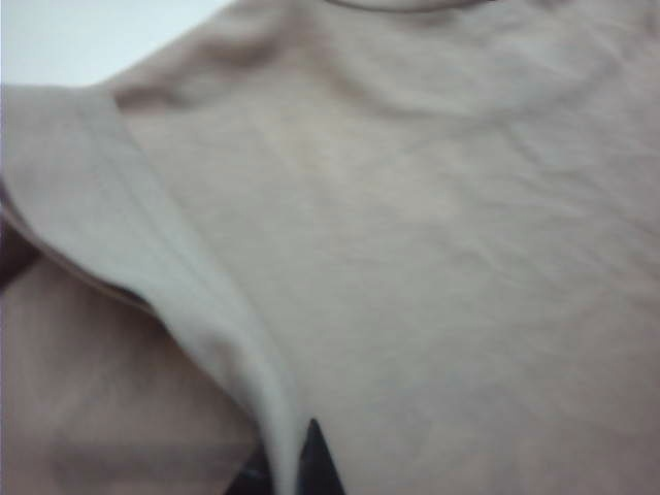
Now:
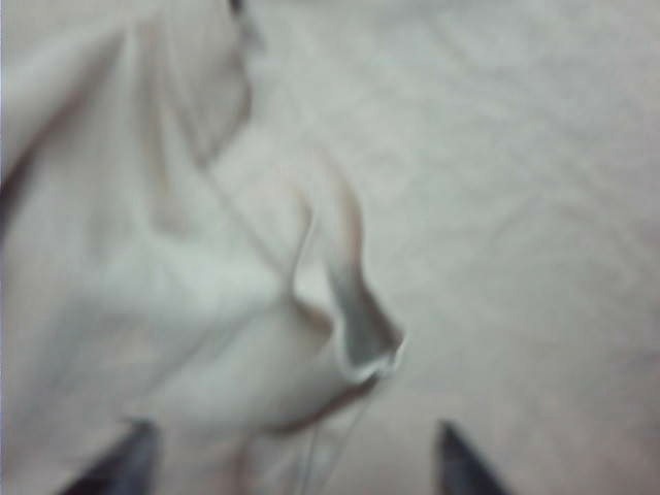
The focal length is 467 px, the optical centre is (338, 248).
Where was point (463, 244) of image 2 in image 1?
[543, 336]
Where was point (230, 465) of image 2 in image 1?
out of view
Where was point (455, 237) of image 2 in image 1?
[535, 329]
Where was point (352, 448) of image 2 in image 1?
out of view
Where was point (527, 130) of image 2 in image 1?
[596, 227]
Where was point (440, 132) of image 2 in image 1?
[516, 232]
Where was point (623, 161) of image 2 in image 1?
out of view
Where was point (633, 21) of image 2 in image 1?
out of view
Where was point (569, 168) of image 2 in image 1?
[639, 261]
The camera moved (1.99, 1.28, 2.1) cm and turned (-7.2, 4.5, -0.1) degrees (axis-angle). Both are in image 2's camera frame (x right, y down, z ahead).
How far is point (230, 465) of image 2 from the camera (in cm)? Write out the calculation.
Same point in image 1: out of view, so can't triangulate
Depth ≈ 15.0 cm
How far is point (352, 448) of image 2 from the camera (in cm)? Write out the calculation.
Same point in image 1: out of view, so can't triangulate
Depth ≈ 16.3 cm
